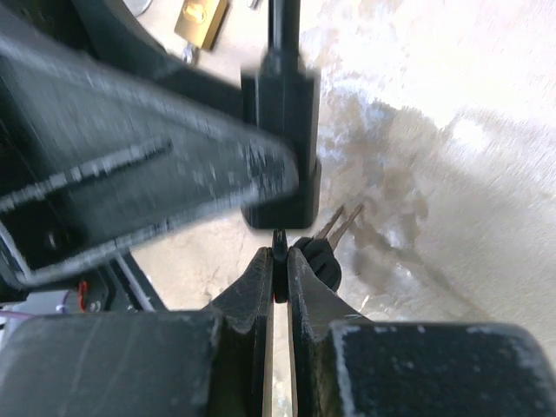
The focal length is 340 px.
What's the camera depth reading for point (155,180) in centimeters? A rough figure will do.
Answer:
Close to 9cm.
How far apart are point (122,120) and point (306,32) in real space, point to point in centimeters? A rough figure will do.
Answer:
Somewhere around 19cm.
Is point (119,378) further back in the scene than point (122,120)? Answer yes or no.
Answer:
no
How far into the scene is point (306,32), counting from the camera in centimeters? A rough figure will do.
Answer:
It's about 23cm away.
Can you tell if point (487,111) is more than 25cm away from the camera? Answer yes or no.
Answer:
no
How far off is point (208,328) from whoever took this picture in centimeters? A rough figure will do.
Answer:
Approximately 4cm.
